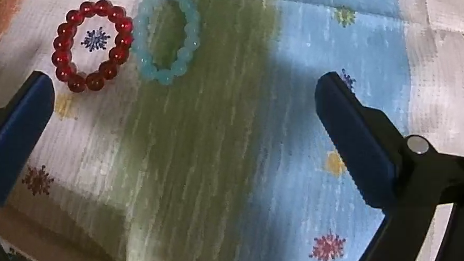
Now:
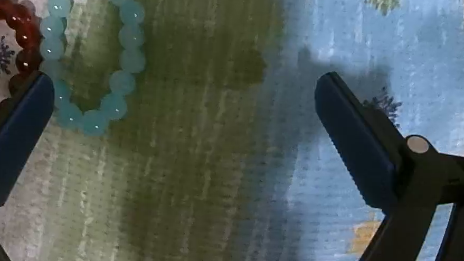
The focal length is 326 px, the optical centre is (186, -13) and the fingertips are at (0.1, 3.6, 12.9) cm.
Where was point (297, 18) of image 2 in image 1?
[288, 24]
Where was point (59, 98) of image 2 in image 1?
[142, 63]
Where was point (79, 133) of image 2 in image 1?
[154, 83]
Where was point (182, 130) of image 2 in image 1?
[219, 83]
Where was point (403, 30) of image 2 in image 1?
[356, 37]
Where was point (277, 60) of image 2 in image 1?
[276, 47]
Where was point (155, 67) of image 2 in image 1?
[204, 47]
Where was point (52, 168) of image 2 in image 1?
[131, 106]
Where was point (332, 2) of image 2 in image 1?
[310, 17]
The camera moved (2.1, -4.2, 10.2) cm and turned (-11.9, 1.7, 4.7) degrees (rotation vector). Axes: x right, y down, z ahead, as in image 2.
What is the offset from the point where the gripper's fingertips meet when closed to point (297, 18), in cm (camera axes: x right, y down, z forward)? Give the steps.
In image 1: (288, 24)
Lens distortion: small
With the camera's turn undone = (288, 24) rotated by (11.9, -1.7, -4.7) degrees = (277, -52)
Disparity in y = -52 - 18 = -70 px
Pixels from centre = -52 - (-13) = -39 px
Depth = (focal length * move down - pixels from centre * move ahead) / disparity = (326 * (-4.2) - (-39) * 10.2) / (-70) = (-1369.2 - (-397.8)) / (-70) = -971.4 / (-70) = 13.9 cm
Right of the camera ≈ 5.0 cm
Down from the camera ≈ 1.4 cm
From the fingertips = (right, down, depth) - fingertips = (5.0, 1.4, 13.9) - (0.1, 3.6, 12.9) = (4.9, -2.2, 1.0) cm
Would the fingertips close on that exact spot? no
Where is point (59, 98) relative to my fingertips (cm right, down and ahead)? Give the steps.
In image 1: (142, 63)
Lens distortion: too large to triangulate
Depth ≈ 13.3 cm
Right of the camera ≈ -5.7 cm
Down from the camera ≈ 5.0 cm
From the fingertips = (right, down, depth) - fingertips = (-5.7, 5.0, 13.3) - (0.1, 3.6, 12.9) = (-5.8, 1.4, 0.4) cm
Would the fingertips close on that exact spot? no
